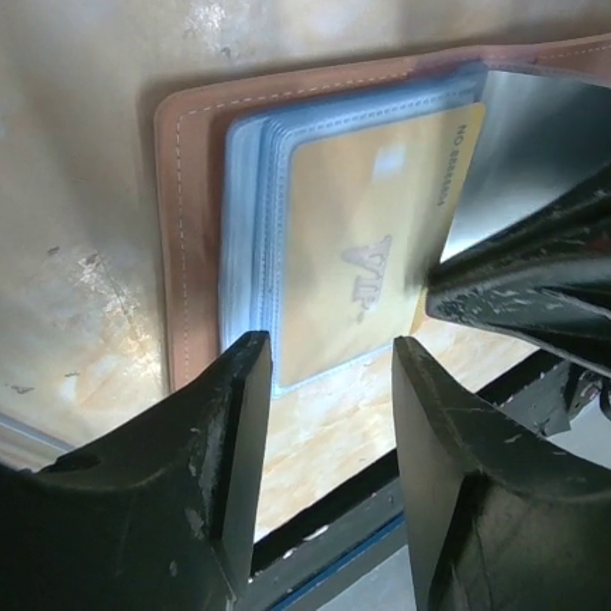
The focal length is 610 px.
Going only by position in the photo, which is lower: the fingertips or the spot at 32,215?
the fingertips
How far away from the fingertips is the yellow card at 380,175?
roughly 1.8 in
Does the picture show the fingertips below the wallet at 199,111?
yes
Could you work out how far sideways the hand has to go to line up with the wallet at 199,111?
1.0 in left
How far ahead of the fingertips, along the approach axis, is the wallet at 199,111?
roughly 0.7 in
